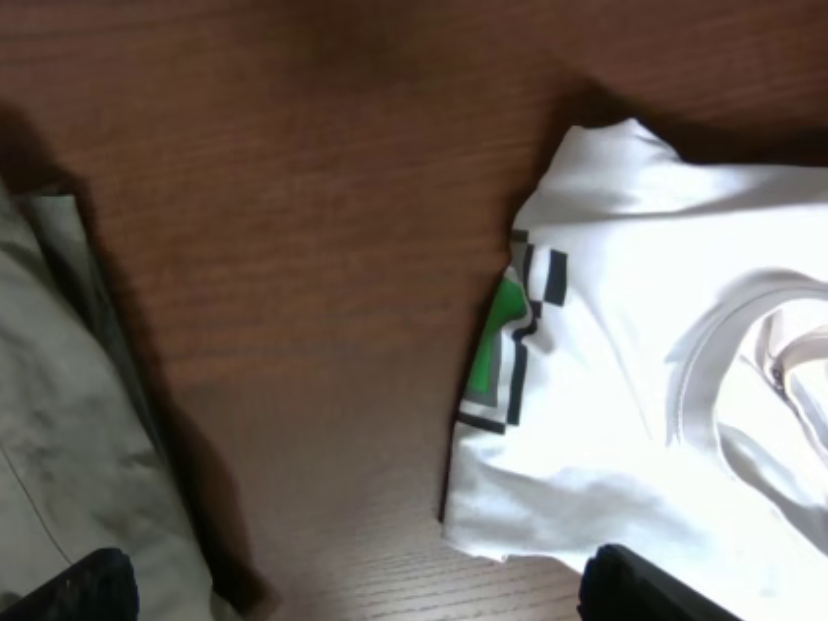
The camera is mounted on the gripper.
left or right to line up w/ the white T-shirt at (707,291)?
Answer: Right.
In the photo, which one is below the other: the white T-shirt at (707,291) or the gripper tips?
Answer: The gripper tips.
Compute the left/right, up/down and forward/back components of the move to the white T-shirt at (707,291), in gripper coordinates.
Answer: 5.8 inches right; 0.9 inches down; 7.3 inches forward.
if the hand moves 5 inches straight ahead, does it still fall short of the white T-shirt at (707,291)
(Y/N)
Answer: Y.
